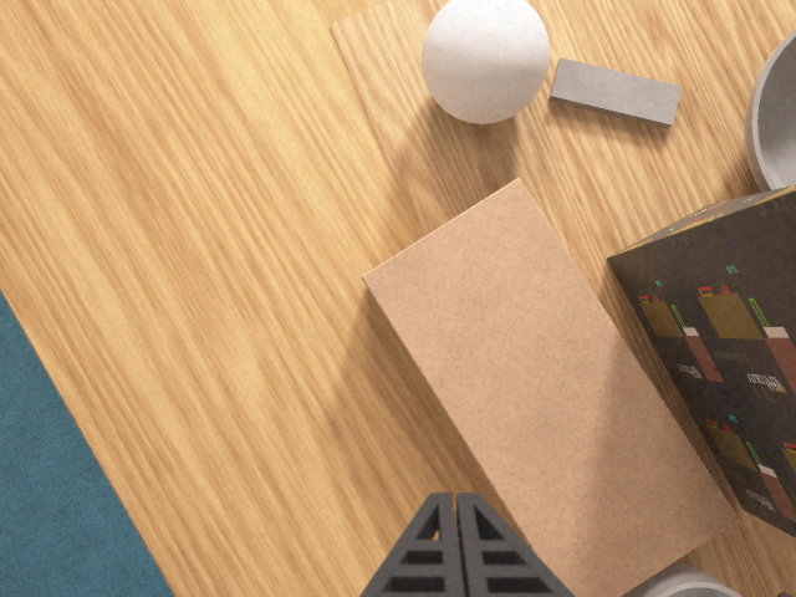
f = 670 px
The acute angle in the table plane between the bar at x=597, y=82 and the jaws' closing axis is 14 deg.
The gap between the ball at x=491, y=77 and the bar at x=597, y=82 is 0.015m.
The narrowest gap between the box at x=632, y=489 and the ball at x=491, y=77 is 0.033m.
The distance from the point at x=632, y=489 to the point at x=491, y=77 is 0.214m.
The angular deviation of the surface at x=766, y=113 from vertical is 53 deg.
